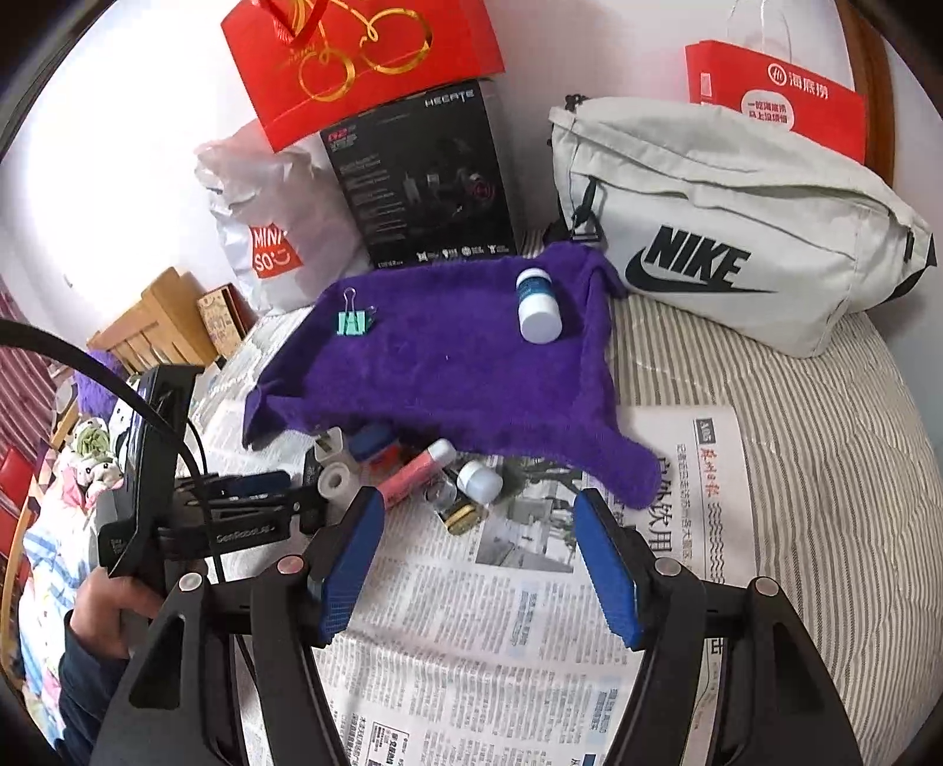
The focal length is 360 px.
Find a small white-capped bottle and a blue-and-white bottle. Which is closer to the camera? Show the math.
Small white-capped bottle: pixel (479, 481), depth ≈ 22.4 cm
Blue-and-white bottle: pixel (538, 307), depth ≈ 29.4 cm
Compare the depths: 22.4 < 29.4
Answer: small white-capped bottle
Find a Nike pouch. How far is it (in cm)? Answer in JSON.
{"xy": [737, 236], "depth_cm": 21.1}
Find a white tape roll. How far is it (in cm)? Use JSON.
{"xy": [336, 481], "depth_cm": 24.6}
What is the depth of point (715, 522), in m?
0.179
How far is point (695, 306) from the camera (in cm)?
28.2
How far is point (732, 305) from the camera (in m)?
0.250
